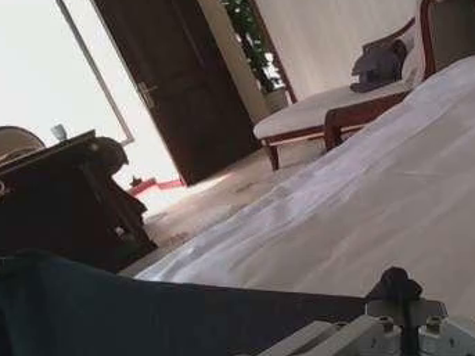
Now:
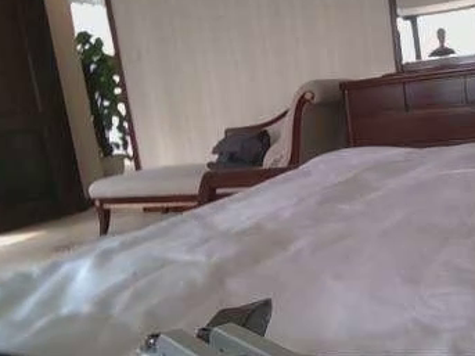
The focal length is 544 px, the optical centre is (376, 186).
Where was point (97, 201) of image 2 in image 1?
[263, 141]
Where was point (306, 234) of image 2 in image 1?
[357, 227]
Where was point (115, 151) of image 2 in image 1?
[276, 86]
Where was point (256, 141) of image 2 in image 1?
[391, 54]
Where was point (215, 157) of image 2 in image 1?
[356, 78]
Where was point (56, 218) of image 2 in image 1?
[239, 158]
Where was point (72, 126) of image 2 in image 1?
[233, 72]
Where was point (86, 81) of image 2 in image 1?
[234, 25]
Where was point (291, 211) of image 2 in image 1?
[357, 186]
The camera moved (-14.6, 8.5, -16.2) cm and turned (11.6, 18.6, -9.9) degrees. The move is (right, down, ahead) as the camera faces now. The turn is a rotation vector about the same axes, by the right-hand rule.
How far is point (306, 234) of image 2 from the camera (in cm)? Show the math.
In image 1: (357, 227)
Lens distortion: small
Without the rotation = (357, 227) rotated by (-11.6, -18.6, 9.9) degrees = (149, 328)
Shift in x = 149 - 306 = -157 px
Pixels from centre = 149 - 376 = -227 px
Depth = (focal length * move right - pixels from centre * move ahead) / shift = (544 * (-14.6) - (-227) * (-16.2)) / (-157) = (-7942.4 - 3677.4) / (-157) = -11619.8 / (-157) = 74.0 cm
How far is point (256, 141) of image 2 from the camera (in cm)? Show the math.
In image 1: (391, 54)
Lens distortion: small
Without the rotation = (391, 54) rotated by (-11.6, -18.6, 9.9) degrees = (226, 153)
Shift in x = 226 - 256 = -30 px
Pixels from centre = 226 - 376 = -150 px
Depth = (focal length * move right - pixels from centre * move ahead) / shift = (544 * (-14.6) - (-150) * (-16.2)) / (-30) = (-7942.4 - 2430) / (-30) = -10372.4 / (-30) = 345.7 cm
